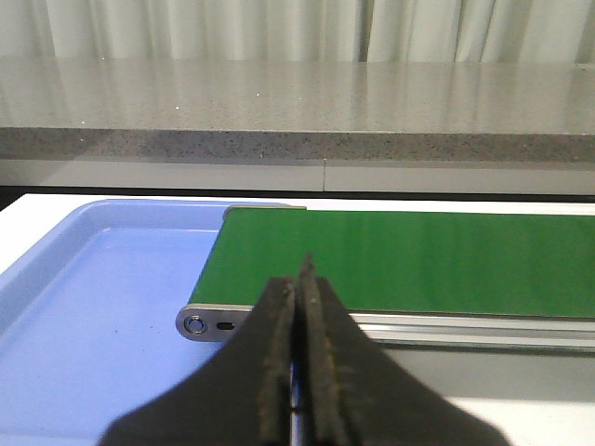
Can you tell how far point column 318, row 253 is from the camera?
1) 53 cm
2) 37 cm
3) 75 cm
2
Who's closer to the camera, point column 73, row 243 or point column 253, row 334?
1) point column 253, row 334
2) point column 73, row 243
1
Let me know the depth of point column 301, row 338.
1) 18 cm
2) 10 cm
2
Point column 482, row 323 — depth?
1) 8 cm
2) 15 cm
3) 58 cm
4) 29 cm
4
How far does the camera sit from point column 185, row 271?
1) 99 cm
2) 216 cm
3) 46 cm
3
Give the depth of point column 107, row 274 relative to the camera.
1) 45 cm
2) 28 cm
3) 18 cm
1
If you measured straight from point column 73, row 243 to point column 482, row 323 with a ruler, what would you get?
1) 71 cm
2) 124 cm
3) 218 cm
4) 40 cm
4
